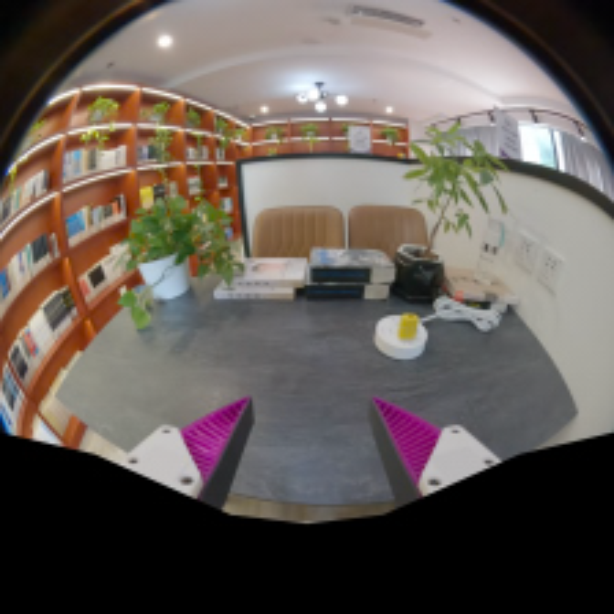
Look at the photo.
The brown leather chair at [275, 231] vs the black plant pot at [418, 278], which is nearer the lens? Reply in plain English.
The black plant pot sits closer.
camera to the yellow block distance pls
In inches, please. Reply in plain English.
Maybe 15.0 inches.
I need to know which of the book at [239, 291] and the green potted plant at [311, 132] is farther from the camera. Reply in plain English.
The farther one is the green potted plant.
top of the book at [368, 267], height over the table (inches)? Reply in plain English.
It reaches 3.4 inches.
